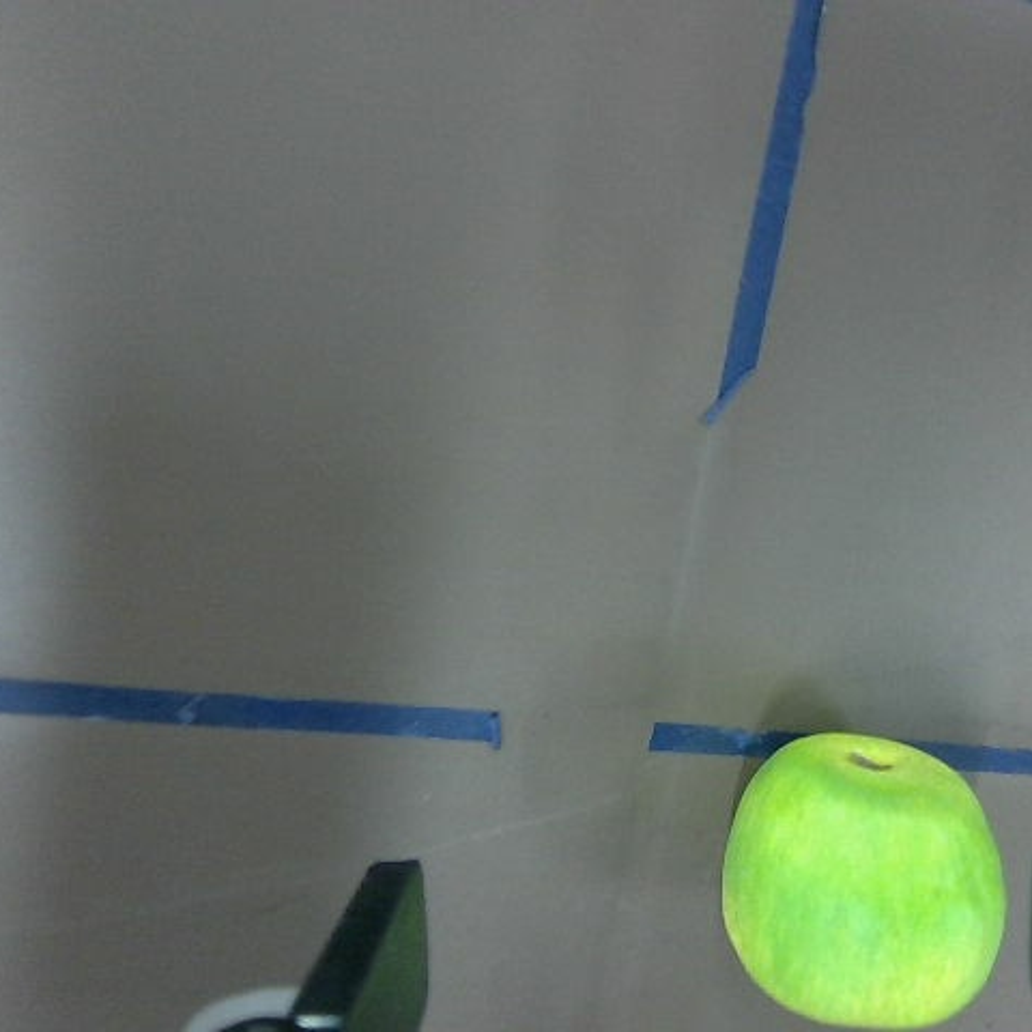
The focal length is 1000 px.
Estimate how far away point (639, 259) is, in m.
0.275
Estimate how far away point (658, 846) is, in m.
0.321
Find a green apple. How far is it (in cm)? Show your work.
Pixel: (865, 891)
Edges: (723, 880), (1002, 880)
Size in pixels = 1002 - 723 = 279 px
Actual size ≈ 7.9 cm
Depth = focal length * actual size / size in pixels = 1000 * 7.9 / 279 = 28.3 cm
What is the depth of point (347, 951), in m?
0.120
